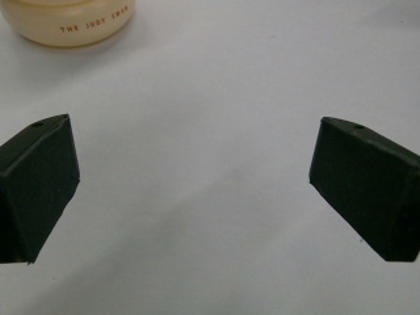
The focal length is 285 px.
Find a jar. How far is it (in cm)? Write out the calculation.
Position in the image: (66, 20)
Endpoints: (9, 23), (125, 23)
Span in pixels = 125 − 9 = 116 px
Real span ≈ 7.9 cm
Distance from the camera = focal length × real span ÷ span in pixels = 285 × 7.9 ÷ 116 = 19.4 cm
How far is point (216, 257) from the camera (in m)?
0.136
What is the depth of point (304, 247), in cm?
14.1
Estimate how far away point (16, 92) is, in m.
0.187
